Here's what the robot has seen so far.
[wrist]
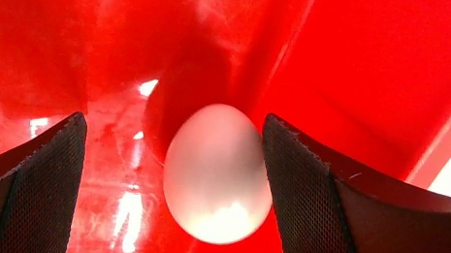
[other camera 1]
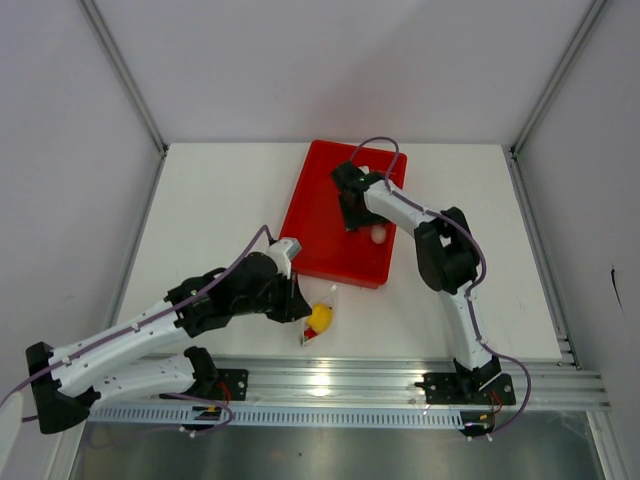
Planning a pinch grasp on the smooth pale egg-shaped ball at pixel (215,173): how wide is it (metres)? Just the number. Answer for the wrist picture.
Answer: 0.042
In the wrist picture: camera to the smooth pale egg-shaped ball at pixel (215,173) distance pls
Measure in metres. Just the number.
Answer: 0.143
